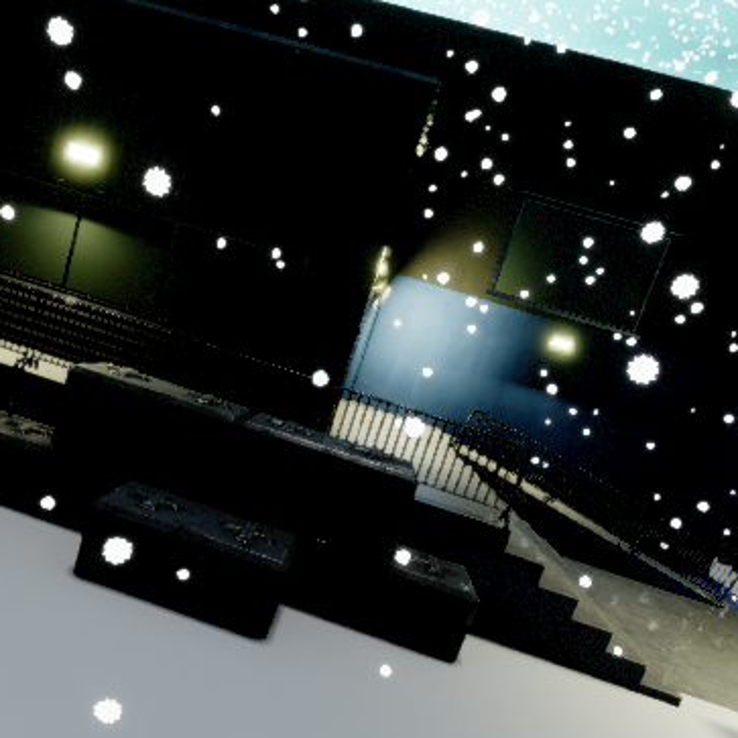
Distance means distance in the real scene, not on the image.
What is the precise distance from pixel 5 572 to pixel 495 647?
5.53 meters

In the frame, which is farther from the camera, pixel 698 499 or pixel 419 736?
pixel 698 499

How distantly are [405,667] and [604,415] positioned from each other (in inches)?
503

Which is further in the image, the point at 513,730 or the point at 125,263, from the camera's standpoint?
the point at 125,263

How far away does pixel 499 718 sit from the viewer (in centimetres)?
602

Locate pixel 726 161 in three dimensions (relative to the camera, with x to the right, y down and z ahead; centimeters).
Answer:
(839, -481, 1752)

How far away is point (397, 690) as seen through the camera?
19.3ft

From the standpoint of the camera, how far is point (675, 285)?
515 cm

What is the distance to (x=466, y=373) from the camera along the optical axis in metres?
17.7

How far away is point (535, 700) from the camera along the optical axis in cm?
667

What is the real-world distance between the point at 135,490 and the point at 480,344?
41.4ft

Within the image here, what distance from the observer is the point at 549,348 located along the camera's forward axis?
58.0 ft

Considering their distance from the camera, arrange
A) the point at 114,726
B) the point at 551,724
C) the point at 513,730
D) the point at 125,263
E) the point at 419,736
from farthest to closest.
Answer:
the point at 125,263, the point at 551,724, the point at 513,730, the point at 419,736, the point at 114,726

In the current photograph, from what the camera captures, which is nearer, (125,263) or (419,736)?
(419,736)

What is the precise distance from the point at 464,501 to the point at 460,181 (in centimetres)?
1100

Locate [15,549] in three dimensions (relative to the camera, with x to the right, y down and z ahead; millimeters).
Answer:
(-3526, 1802, 5925)

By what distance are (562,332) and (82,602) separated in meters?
14.6

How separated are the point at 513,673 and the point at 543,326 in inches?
463

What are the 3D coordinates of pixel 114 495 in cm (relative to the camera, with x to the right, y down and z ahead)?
(-254, 126, 611)

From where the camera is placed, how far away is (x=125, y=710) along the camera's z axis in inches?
165

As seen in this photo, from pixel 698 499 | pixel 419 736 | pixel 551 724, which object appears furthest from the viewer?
pixel 698 499

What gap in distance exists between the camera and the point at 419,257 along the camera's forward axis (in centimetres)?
1766

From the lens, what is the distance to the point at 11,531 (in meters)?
6.29
